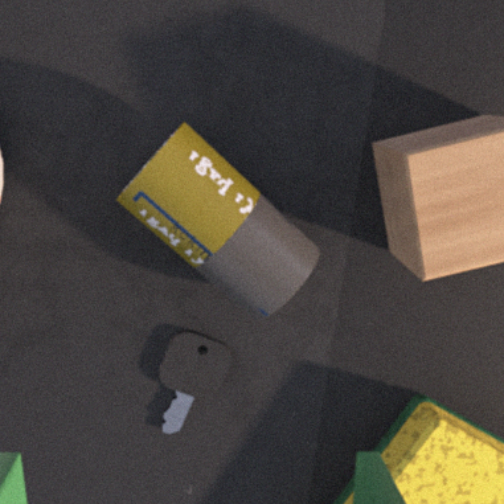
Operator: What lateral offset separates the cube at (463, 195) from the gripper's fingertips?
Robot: Something like 7.9 centimetres right.
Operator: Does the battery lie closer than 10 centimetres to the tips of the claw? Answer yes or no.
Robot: Yes.
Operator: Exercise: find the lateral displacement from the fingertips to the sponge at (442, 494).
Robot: About 8.9 centimetres right.
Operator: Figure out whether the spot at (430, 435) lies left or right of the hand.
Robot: Looks like right.
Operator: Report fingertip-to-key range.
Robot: roughly 9.4 centimetres
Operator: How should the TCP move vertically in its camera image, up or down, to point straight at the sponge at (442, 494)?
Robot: Camera frame says down.
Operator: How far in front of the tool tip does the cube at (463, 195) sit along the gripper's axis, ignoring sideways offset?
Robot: I'd say 6.0 centimetres.
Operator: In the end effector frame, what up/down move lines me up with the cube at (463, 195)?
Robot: The cube at (463, 195) is 5.9 centimetres up.
